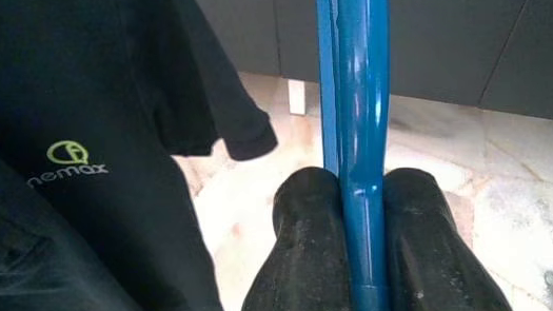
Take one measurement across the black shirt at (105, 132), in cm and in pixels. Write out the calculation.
Physical size ≈ 17.9 cm
Opposite edges: (42, 194), (211, 32)
Size in pixels = √((211 − 42)² + (194 − 32)²) = 234 px
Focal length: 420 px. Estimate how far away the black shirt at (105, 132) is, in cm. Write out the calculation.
Distance from the camera = focal length × physical size ÷ size in pixels = 420 × 17.9 ÷ 234 = 32.1 cm
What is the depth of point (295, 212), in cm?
7.9
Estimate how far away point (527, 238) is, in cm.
87.2
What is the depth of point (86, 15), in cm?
24.6
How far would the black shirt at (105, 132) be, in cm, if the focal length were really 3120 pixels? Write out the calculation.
Distance from the camera = focal length × physical size ÷ size in pixels = 3120 × 17.9 ÷ 234 = 238.7 cm
